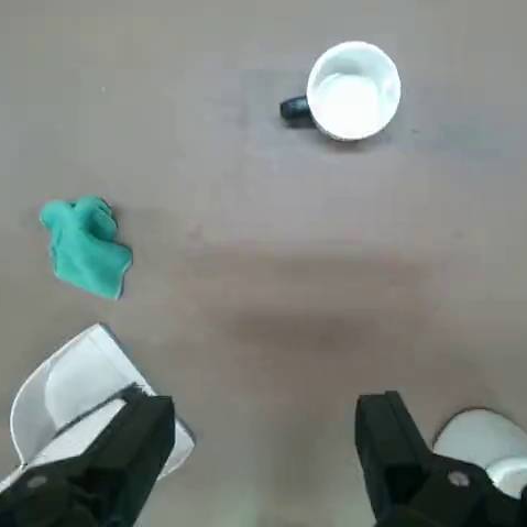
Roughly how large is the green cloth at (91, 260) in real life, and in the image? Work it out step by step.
Physical size: about 12.0 cm
Edge pixels: (76, 200), (101, 295)
Size in pixels = sqrt((101 - 76)^2 + (295 - 200)^2) = 98 px
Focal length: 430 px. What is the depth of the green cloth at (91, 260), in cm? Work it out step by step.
Distance = focal length * physical size / size in pixels = 430 * 12.0 / 98 = 52.7 cm
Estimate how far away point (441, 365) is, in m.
0.589
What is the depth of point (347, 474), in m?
0.628
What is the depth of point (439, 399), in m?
0.601
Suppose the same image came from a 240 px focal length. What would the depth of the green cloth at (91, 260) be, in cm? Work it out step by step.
Distance = focal length * physical size / size in pixels = 240 * 12.0 / 98 = 29.4 cm
